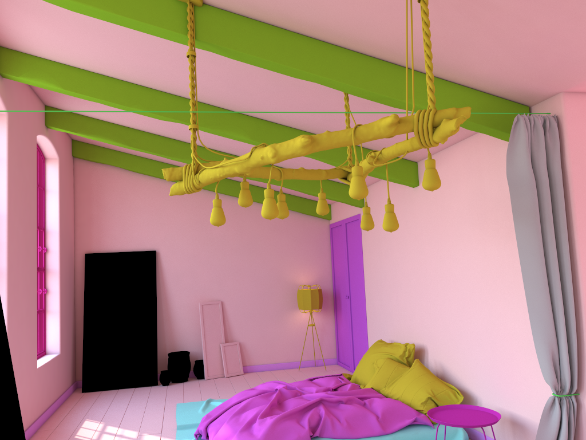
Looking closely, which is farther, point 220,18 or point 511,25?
point 220,18

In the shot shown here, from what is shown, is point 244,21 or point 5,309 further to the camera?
point 5,309

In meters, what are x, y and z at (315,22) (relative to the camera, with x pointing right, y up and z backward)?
(0.15, 1.39, -3.48)

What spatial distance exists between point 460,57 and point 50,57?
398 cm

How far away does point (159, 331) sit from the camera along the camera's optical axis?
8691 mm

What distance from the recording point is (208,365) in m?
8.55

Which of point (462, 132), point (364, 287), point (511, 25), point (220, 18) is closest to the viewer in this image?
point (511, 25)

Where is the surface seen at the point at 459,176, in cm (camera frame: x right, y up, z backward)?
(167, 49, -508)

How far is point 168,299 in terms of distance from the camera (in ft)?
28.8

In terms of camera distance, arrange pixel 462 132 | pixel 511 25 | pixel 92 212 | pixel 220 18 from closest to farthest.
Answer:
1. pixel 511 25
2. pixel 220 18
3. pixel 462 132
4. pixel 92 212

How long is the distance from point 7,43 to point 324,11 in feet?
11.4

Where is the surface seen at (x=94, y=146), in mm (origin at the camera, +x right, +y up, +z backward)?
(-3373, 1351, -8633)

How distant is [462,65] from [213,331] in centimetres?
644

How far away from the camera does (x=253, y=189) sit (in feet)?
30.0

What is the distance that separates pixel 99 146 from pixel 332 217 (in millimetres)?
4249

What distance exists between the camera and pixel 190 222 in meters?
8.98

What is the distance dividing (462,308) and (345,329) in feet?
12.8

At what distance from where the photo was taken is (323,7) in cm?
328

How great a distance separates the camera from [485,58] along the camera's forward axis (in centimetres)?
348

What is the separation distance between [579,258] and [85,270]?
7.32m

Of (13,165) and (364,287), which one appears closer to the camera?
(13,165)

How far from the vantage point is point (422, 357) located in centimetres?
600

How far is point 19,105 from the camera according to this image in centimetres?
576
